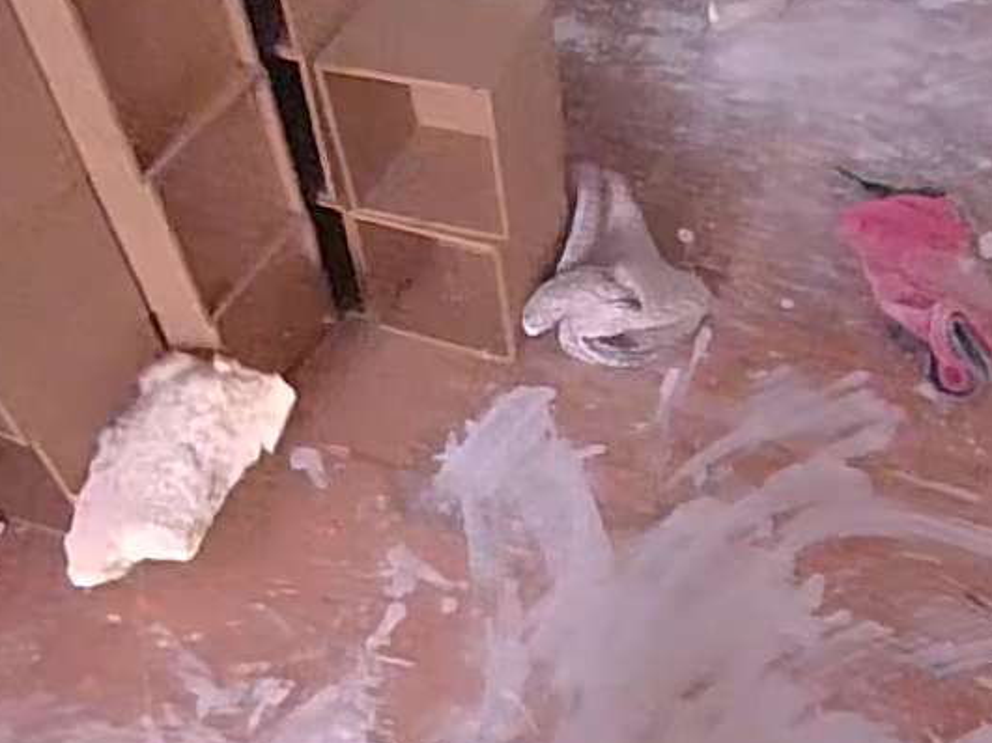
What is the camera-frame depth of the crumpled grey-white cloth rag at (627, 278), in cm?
77.1
